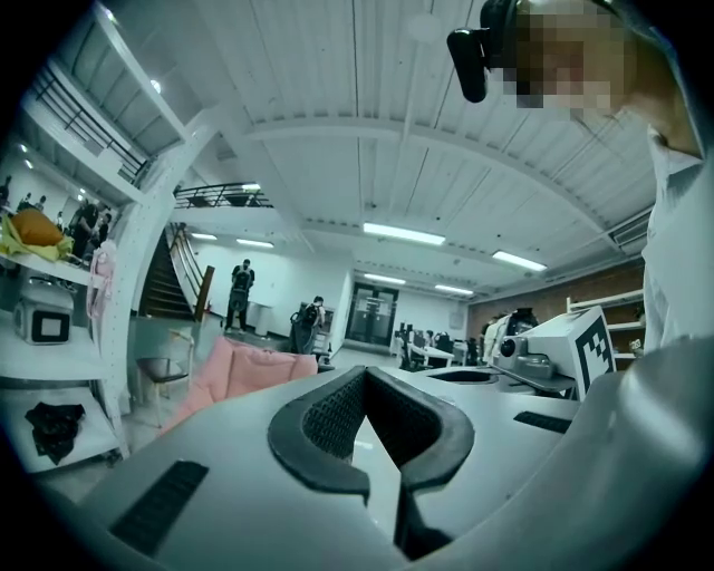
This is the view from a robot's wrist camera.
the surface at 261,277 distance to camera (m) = 4.0
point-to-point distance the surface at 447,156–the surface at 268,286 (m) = 4.4
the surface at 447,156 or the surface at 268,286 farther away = surface at 268,286
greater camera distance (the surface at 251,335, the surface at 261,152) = surface at 251,335
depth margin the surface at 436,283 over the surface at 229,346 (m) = 3.6
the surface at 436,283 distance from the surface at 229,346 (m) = 4.6
